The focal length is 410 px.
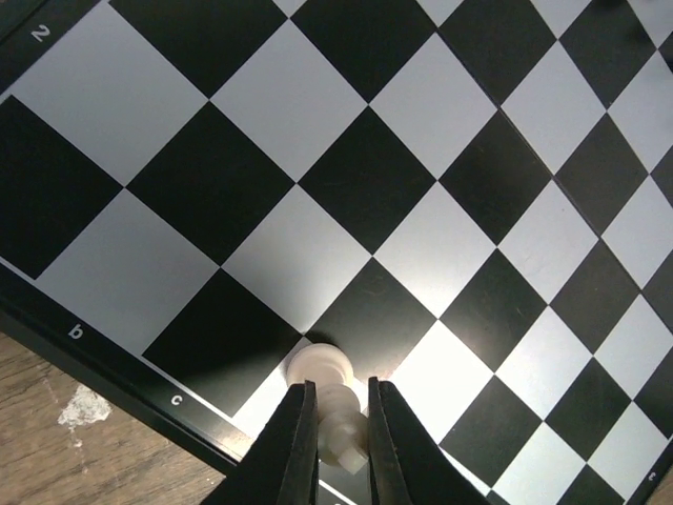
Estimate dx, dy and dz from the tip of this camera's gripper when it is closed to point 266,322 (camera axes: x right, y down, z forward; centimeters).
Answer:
(-2.2, -1.6, 2.4)

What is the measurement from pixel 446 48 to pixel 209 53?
7.0 cm

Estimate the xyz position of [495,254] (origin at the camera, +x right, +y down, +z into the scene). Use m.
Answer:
(0.052, -0.001, 0.138)

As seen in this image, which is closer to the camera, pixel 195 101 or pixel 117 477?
pixel 195 101

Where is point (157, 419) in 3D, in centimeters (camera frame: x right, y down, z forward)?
(-5.1, 4.5, 11.4)

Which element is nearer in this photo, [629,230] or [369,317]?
[369,317]

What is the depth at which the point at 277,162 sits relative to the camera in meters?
0.115

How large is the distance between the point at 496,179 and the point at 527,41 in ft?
0.150

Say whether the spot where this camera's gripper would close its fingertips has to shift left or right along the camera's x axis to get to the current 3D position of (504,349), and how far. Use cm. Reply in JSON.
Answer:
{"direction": "right", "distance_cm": 5.7}

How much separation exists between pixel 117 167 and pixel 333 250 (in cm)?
6.1

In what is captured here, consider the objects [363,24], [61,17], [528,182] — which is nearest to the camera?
[61,17]

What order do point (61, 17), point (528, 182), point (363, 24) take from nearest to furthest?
point (61, 17), point (363, 24), point (528, 182)

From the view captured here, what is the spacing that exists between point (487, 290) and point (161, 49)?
0.120 metres

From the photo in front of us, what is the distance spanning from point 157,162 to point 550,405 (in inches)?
6.18

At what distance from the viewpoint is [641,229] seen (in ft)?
0.513

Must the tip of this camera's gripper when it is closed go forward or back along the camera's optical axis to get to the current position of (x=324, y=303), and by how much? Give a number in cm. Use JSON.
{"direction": "forward", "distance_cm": 2.8}

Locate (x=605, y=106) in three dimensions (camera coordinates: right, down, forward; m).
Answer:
(0.094, -0.053, 0.145)

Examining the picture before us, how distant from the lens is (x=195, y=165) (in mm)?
109

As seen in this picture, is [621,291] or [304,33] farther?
[621,291]

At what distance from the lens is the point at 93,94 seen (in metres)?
0.101

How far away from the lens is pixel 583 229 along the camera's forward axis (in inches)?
5.83

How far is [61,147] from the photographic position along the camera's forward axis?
0.328 ft

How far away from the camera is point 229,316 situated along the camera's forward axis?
0.380ft

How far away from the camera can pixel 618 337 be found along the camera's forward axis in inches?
6.27

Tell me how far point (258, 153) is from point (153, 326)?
0.055m

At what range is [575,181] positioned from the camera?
145mm

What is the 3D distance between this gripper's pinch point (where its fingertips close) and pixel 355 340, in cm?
3.4
